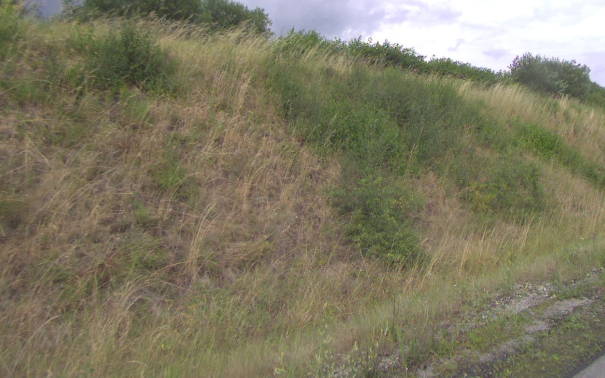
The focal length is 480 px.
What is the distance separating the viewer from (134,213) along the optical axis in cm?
635

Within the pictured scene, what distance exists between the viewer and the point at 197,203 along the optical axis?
22.7ft

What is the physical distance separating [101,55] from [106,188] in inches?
128

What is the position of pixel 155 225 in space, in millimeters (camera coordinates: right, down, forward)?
(-1846, 442, 6384)

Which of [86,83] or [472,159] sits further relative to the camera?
[472,159]

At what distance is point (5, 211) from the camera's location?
5.59 m

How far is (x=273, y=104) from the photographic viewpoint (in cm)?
1017

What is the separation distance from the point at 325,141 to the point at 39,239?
5.35 metres

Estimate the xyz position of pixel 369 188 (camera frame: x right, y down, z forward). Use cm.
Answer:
(107, 0, 760)

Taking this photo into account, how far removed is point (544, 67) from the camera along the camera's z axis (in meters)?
45.0

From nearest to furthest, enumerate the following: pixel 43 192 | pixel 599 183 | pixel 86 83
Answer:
1. pixel 43 192
2. pixel 86 83
3. pixel 599 183

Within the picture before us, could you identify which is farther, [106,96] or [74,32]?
[74,32]

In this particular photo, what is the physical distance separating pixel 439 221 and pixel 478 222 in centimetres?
103

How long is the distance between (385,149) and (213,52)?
193 inches

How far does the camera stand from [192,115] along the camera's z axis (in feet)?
27.8

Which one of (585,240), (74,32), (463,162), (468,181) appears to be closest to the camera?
(585,240)

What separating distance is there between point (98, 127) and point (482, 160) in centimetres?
889

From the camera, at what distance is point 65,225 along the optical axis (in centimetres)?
581

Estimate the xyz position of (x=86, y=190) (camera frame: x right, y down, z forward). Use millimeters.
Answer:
(-2704, 5, 6398)

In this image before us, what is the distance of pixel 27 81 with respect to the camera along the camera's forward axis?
738 cm

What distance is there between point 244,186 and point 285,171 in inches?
42.1

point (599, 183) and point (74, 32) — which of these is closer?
point (74, 32)

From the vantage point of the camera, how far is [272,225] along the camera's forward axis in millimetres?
6953
